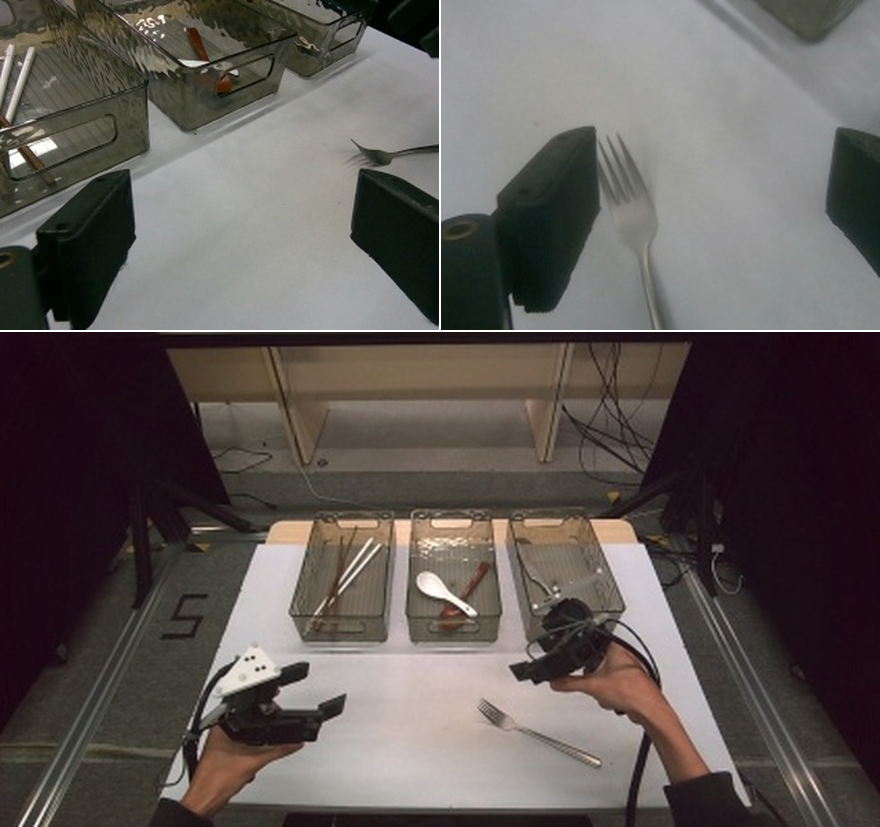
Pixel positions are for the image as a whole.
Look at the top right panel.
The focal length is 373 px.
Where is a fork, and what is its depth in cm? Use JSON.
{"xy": [629, 216], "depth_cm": 20.8}
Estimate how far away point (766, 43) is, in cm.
22.6
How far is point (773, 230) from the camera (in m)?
0.20
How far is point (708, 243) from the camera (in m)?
0.20
